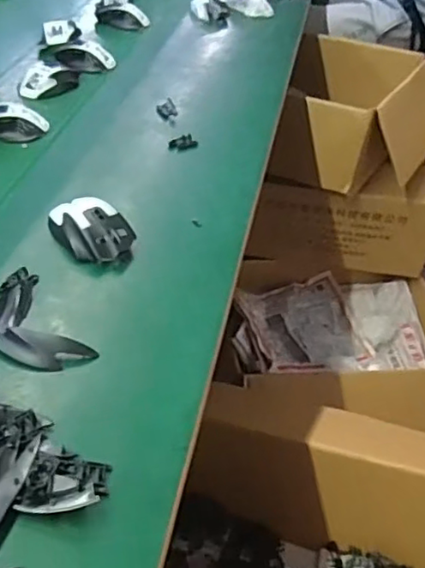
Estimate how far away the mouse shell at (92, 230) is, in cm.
71.4
